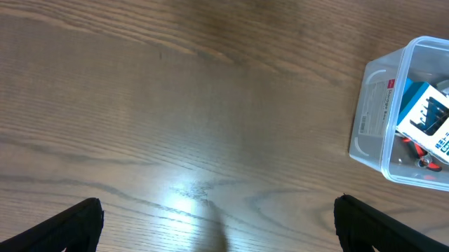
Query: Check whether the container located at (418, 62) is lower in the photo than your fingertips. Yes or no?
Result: No
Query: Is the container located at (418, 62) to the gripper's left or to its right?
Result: Right
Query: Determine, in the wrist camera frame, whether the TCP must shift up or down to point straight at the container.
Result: Up
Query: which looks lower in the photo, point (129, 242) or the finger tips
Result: Point (129, 242)
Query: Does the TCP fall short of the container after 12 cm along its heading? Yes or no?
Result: Yes
